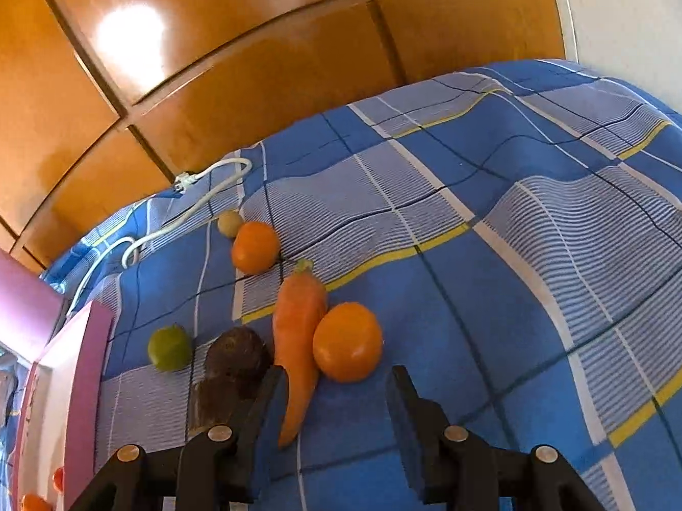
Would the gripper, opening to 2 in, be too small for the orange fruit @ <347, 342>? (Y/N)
N.
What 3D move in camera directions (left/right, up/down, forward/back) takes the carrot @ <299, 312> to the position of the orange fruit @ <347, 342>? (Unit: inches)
1.0 to the right, 0.5 down and 1.0 back
